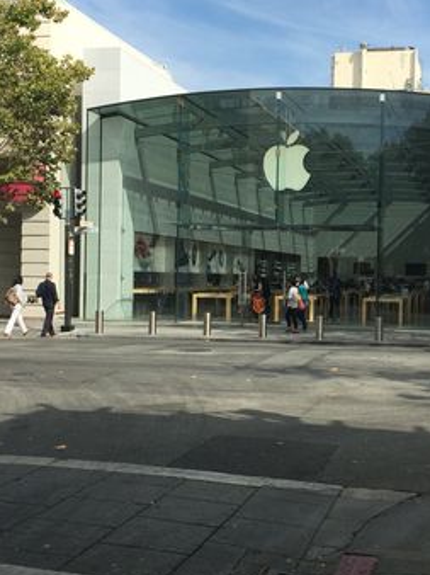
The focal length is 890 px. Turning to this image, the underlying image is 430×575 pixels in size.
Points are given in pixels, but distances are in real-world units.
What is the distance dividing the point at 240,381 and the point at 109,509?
7.14 meters

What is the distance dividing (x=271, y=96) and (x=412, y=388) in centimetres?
1749

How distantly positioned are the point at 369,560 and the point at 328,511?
4.58 ft

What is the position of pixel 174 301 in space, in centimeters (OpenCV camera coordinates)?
(-137, 49, 3034)

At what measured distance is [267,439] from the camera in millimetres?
9118

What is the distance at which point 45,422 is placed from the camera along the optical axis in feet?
33.4

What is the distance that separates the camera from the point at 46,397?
12.1 m

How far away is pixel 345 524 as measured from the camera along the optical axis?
6304 mm

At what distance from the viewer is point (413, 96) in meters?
27.5

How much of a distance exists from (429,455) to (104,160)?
78.7 feet

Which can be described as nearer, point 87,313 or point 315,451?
point 315,451

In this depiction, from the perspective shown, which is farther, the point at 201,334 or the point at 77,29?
the point at 77,29

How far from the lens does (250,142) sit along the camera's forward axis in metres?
29.2

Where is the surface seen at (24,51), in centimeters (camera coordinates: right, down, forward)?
(-508, -632, 2439)

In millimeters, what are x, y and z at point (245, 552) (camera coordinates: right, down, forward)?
(200, 1724, 5751)

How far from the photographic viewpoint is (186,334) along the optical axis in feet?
84.8

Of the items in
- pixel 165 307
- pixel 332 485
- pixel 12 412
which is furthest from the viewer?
pixel 165 307

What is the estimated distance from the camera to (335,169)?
28361mm

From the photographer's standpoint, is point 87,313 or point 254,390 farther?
point 87,313

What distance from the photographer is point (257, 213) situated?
96.1ft

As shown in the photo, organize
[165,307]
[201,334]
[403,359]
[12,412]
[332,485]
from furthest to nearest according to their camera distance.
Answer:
[165,307], [201,334], [403,359], [12,412], [332,485]

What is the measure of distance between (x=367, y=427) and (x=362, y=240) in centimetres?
1881

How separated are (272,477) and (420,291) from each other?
20.7 m
